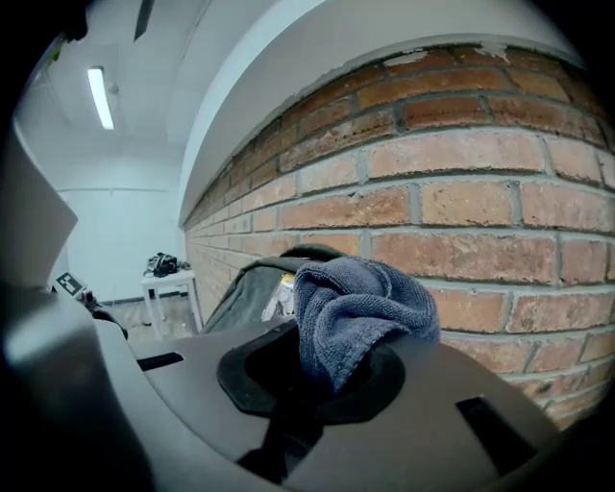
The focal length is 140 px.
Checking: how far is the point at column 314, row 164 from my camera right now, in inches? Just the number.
8.9

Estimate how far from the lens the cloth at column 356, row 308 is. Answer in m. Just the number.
0.077

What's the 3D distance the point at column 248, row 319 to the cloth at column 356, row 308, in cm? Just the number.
16.6

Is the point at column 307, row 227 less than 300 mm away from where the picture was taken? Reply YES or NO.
YES.

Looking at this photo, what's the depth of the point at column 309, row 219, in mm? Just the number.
237

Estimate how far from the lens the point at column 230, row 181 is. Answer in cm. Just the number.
47.5

